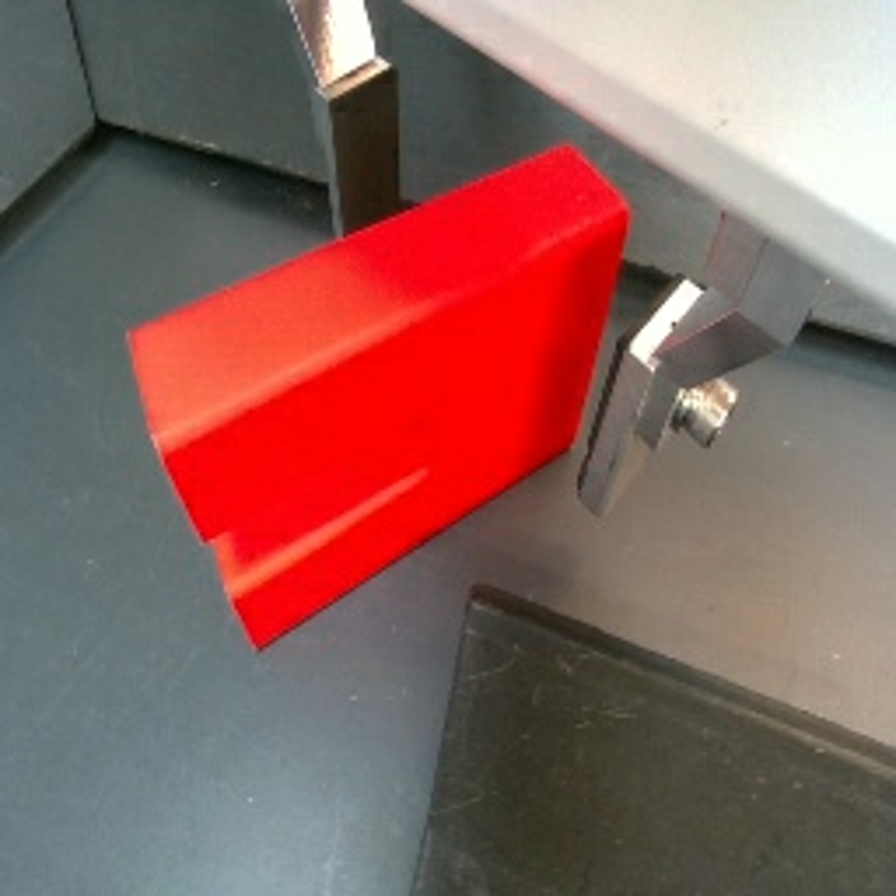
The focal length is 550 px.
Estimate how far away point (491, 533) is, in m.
0.153
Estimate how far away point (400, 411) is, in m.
0.114
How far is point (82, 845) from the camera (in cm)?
11.6
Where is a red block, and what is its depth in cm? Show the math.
Location: (316, 418)
Opposite edges: (180, 496), (611, 285)
Apparent size = √((611 − 180)² + (496 − 285)²) = 480 px
Actual size ≈ 9.7 cm
Distance = focal length × actual size ÷ apparent size = 550 × 9.7 ÷ 480 = 11.1 cm
